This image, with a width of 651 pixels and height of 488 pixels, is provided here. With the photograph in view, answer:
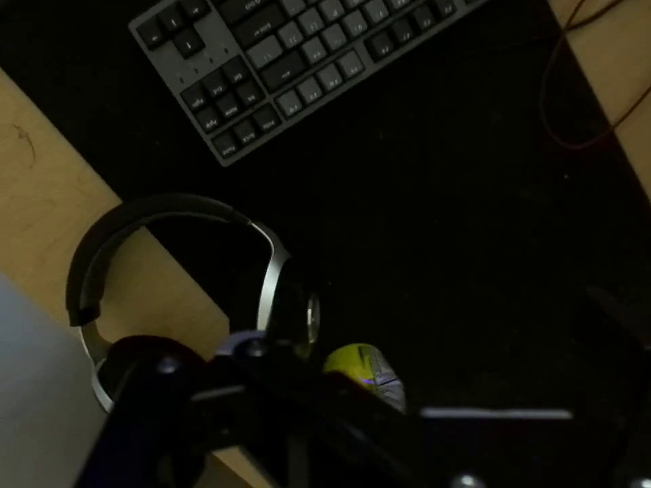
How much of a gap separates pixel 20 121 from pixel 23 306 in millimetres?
567

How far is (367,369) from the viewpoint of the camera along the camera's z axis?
1.520 feet

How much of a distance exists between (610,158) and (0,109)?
53.6 centimetres

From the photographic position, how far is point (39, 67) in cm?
41.1

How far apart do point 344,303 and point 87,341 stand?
233 millimetres

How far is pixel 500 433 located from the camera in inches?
3.52

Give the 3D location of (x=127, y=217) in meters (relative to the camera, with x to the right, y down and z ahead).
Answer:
(-0.159, -0.021, 0.411)

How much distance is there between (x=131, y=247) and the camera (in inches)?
18.11

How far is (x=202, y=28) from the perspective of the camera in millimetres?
393

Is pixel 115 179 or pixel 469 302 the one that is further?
pixel 469 302

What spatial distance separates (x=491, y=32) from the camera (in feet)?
1.369

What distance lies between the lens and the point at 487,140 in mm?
448

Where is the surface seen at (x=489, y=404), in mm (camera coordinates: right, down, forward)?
(181, 178, 541)

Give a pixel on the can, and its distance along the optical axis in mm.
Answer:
(357,363), 472 mm

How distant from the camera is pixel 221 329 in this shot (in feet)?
1.608

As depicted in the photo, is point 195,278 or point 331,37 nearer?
point 331,37

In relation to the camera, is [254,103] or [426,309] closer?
[254,103]

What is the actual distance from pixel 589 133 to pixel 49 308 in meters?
0.526
